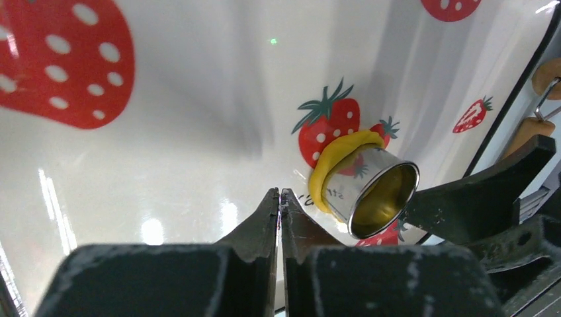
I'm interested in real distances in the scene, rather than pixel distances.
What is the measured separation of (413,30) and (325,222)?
142mm

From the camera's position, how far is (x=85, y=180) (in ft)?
0.369

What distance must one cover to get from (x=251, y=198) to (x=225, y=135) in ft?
0.153

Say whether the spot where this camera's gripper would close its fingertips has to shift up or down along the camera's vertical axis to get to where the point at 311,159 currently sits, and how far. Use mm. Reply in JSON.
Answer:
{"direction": "up", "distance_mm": 19}

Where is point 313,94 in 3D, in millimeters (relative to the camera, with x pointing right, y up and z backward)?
(17, 34, -151)

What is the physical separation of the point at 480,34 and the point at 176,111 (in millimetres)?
212

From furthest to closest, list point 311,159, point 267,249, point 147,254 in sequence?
point 311,159 → point 267,249 → point 147,254

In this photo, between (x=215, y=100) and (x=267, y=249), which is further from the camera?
(x=215, y=100)

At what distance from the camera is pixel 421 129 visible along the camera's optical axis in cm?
22.3

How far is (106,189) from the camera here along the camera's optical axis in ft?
0.390

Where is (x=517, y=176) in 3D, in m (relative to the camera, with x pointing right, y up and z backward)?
(0.152, -0.011, -0.182)

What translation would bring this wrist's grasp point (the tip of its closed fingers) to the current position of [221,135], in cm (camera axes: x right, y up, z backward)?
(-2.7, 3.0, 1.5)

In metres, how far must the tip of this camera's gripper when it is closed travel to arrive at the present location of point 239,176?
0.024

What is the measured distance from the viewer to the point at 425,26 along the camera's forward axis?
0.167 metres

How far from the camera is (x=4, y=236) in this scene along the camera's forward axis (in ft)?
0.346

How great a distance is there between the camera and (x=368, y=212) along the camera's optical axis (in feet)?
0.628

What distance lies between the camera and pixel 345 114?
171 mm

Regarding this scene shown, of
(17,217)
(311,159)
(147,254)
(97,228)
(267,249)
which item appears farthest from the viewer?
(311,159)

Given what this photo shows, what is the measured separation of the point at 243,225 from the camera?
96mm

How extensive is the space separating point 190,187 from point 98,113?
0.053 m

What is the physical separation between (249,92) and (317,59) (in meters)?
0.039

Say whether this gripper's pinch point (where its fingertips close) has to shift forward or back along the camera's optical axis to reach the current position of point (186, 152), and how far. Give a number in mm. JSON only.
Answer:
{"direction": "back", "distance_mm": 19}

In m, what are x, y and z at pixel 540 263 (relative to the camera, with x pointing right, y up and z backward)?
(0.108, -0.044, -0.119)

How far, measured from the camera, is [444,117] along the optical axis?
0.233 m

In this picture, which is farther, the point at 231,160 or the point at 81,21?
the point at 231,160

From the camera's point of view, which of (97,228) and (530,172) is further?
(530,172)

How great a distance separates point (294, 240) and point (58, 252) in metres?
0.108
